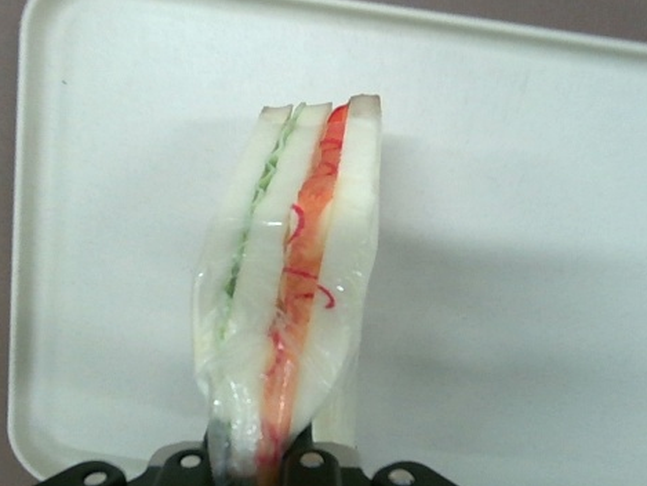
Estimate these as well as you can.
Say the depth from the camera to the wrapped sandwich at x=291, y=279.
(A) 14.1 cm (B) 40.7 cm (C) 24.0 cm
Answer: A
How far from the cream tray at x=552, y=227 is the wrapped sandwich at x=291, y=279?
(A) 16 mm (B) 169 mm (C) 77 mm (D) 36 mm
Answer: B
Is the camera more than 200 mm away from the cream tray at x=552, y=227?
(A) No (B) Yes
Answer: B
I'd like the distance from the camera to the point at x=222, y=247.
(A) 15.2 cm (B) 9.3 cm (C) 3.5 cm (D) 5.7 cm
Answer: A
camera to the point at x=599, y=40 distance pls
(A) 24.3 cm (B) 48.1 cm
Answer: A
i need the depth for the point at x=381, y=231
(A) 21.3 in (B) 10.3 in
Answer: B
